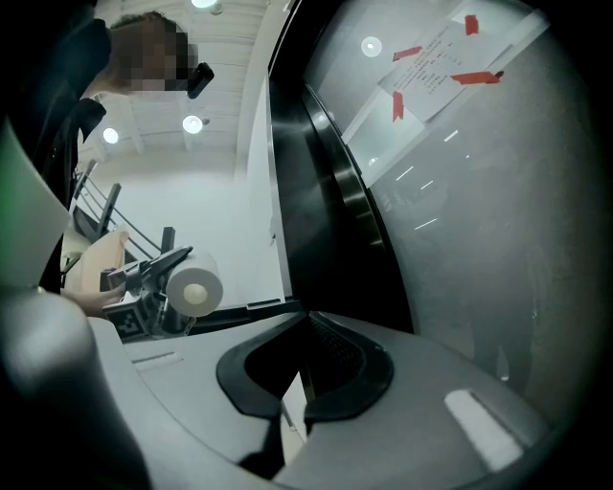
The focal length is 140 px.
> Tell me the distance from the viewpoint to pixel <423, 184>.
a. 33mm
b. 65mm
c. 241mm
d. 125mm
c
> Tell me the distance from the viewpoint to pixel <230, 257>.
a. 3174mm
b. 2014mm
a
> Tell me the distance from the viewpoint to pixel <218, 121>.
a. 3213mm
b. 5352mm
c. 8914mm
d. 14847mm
a
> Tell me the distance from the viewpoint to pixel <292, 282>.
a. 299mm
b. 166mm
a
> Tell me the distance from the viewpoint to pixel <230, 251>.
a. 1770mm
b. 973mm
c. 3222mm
c
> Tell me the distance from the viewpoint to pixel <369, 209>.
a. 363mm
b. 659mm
a
